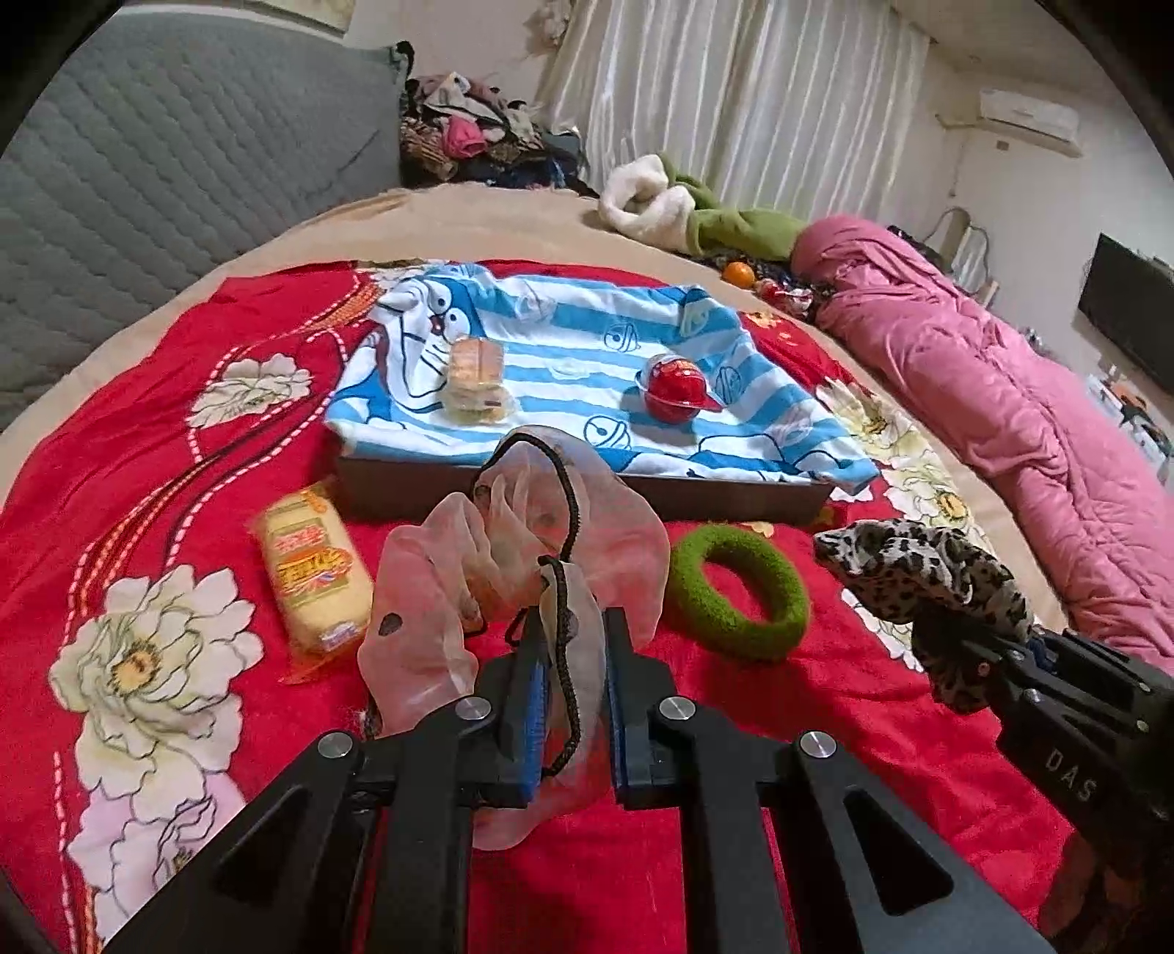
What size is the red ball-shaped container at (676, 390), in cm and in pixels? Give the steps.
Physical size ~ 5.0 cm
Edges: (664, 355), (688, 420)
Size in pixels = sqrt((688 - 664)**2 + (420 - 355)**2) = 69 px
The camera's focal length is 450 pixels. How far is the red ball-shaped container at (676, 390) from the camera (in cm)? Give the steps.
Depth = focal length * physical size / size in pixels = 450 * 5.0 / 69 = 32.6 cm
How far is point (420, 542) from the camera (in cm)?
11.7
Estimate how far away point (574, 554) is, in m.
0.110
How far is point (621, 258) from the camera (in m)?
0.733
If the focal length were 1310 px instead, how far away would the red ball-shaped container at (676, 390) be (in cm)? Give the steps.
Depth = focal length * physical size / size in pixels = 1310 * 5.0 / 69 = 94.9 cm
